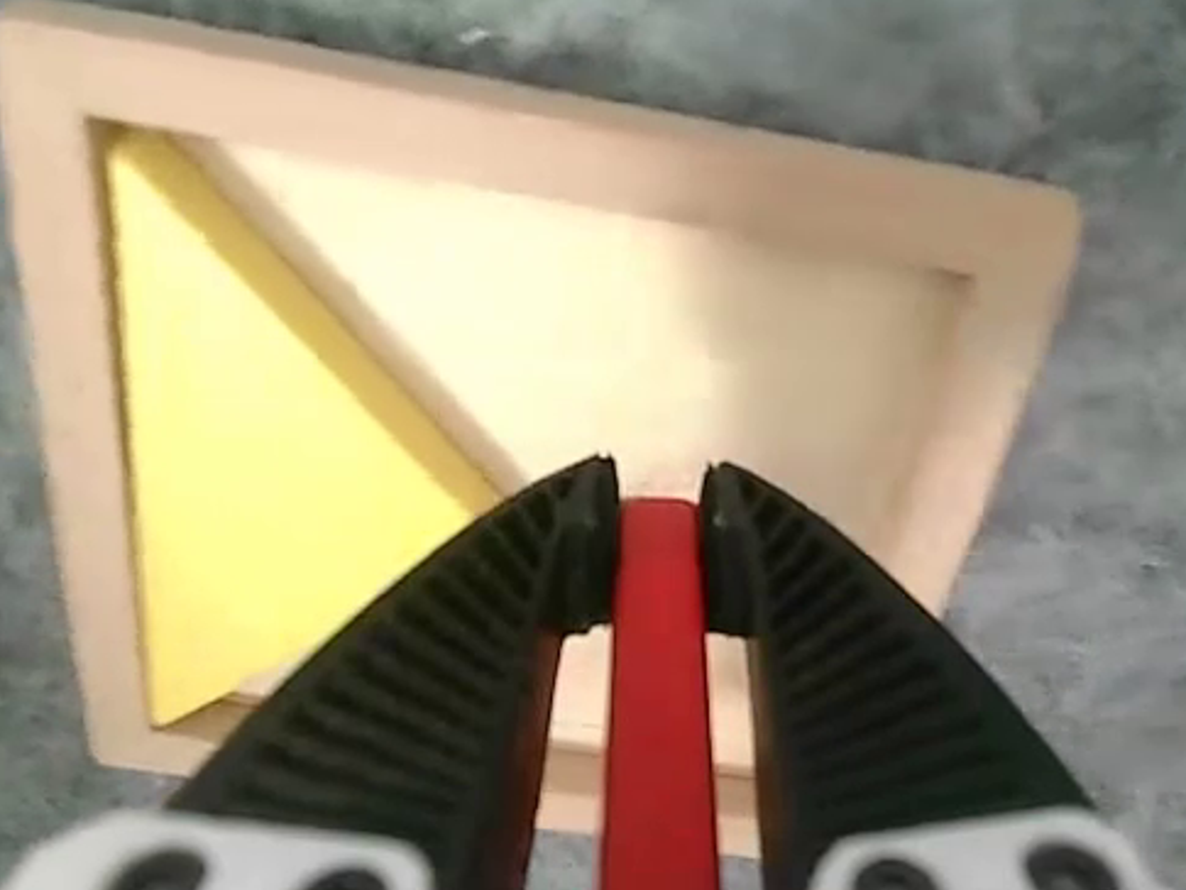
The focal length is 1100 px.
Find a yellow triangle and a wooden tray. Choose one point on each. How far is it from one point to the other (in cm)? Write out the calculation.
Yellow triangle: at (248, 443), depth ≈ 14.4 cm
Wooden tray: at (1020, 284), depth ≈ 13.3 cm
Difference across the image ≈ 10.0 cm
Depth difference = 14.4 - 13.3 = 1.1 cm
Total distance = √(difference across the image² + depth difference²) = √(10.0² + 1.1²) = 10.1 cm
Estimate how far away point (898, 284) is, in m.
0.14
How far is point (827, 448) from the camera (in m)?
0.15
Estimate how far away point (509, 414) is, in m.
0.15
